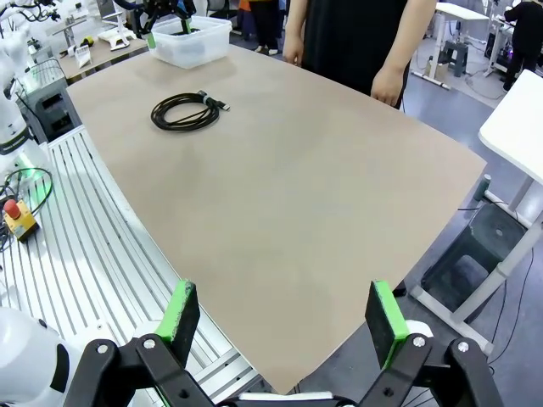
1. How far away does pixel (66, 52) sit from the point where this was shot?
About 196.8 cm.
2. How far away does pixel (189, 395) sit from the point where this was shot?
About 6.8 cm.
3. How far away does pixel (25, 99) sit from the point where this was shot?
About 137.4 cm.
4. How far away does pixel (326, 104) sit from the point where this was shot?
About 67.4 cm.
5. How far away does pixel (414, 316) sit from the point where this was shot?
About 119.8 cm.
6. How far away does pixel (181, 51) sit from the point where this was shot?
About 80.0 cm.
